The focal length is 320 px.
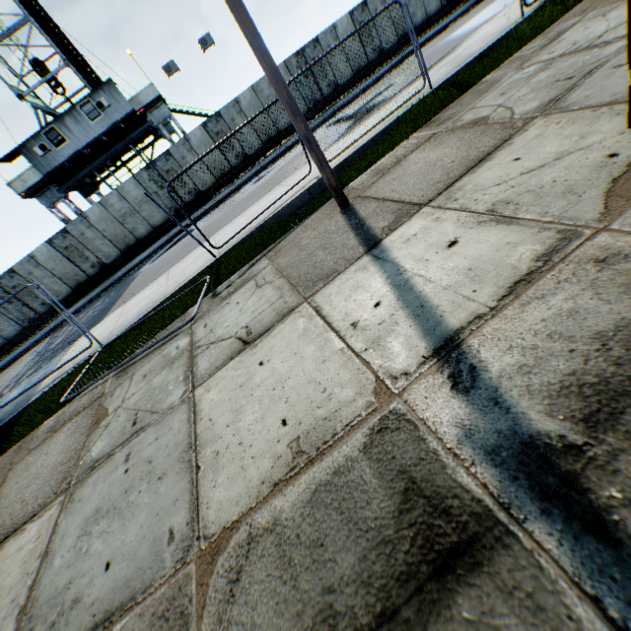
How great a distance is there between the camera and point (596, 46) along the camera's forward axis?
4895 millimetres

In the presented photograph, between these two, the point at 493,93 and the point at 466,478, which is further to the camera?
the point at 493,93

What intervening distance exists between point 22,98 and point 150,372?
26.8 m

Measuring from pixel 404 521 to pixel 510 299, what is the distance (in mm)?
1773

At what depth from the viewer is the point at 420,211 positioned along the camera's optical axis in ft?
13.8

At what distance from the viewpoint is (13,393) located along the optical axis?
10219 mm

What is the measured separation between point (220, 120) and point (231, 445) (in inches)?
812

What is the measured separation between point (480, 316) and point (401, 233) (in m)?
1.93

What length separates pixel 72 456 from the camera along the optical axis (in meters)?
4.64

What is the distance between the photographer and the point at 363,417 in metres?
2.42

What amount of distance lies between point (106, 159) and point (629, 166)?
27.9 metres

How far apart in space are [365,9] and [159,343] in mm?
23621

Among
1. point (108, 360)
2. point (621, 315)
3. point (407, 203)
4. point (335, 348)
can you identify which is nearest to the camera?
point (621, 315)

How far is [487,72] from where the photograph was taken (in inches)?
288

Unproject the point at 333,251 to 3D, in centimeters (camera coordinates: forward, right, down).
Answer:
(478, 28, -96)

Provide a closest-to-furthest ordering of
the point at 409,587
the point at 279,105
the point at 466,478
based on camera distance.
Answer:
1. the point at 409,587
2. the point at 466,478
3. the point at 279,105

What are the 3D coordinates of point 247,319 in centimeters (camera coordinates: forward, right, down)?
(472, -101, 7)

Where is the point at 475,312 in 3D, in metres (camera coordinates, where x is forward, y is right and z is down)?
(2.55, 1.30, -0.03)

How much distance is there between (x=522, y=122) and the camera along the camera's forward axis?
14.6 feet

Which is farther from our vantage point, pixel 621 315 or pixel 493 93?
pixel 493 93

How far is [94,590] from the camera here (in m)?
2.64

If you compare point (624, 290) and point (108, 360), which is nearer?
point (624, 290)

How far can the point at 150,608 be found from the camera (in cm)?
225
